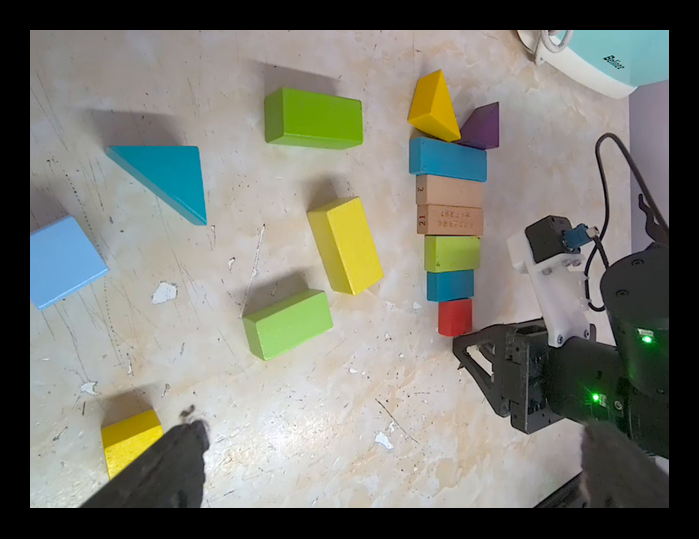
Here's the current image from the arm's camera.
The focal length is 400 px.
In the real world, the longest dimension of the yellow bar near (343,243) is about 63mm.
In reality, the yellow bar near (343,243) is 39mm wide.
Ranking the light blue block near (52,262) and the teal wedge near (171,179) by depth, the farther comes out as the teal wedge.
